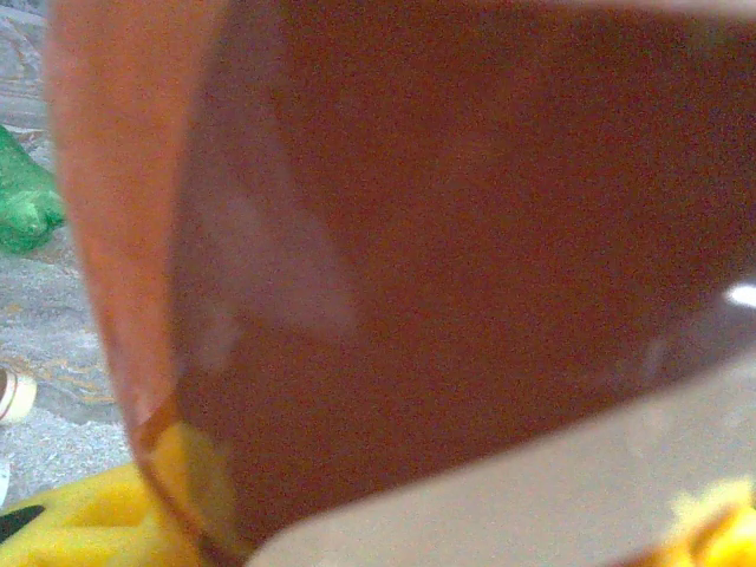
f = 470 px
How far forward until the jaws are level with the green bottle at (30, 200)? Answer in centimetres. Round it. about 23 cm
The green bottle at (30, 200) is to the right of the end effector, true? no
